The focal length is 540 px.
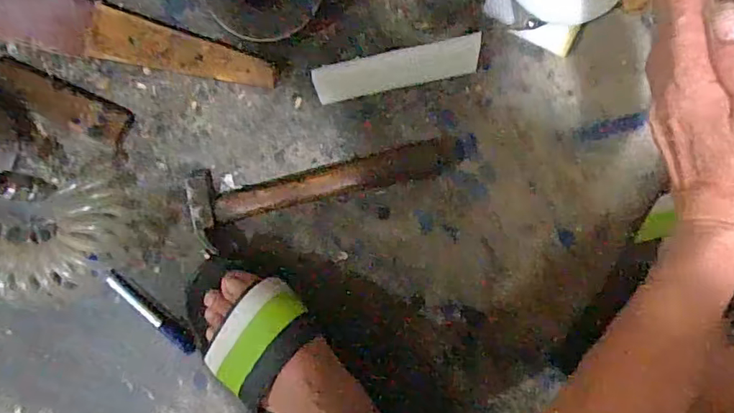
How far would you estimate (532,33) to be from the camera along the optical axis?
499 mm

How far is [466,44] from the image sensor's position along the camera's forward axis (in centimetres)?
49.8

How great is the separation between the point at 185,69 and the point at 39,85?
14.7 cm

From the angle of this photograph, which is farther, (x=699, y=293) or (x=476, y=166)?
(x=476, y=166)

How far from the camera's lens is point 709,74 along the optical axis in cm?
27.0

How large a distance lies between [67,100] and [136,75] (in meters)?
0.075

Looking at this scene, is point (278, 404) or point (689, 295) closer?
point (689, 295)

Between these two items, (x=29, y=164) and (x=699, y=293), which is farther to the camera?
(x=29, y=164)

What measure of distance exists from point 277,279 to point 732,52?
37.9 cm

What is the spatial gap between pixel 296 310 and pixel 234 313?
0.181ft

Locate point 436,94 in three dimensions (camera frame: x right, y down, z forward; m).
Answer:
(0.067, -0.106, 0.510)

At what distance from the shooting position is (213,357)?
1.596 feet

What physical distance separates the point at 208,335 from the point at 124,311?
95mm

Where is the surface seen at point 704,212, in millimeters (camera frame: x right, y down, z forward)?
(175, 3, 272)

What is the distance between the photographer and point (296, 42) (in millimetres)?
507

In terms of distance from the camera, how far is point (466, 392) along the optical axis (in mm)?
499

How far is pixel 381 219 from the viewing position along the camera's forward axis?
1.720 ft

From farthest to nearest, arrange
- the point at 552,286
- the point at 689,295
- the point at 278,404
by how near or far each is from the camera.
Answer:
the point at 552,286 > the point at 278,404 > the point at 689,295

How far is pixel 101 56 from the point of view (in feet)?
1.694

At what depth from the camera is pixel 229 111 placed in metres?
0.524

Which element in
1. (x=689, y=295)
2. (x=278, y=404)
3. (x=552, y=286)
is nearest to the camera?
(x=689, y=295)

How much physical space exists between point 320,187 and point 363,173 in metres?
0.044

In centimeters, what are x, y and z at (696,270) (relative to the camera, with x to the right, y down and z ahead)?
(17.1, 3.3, 27.1)
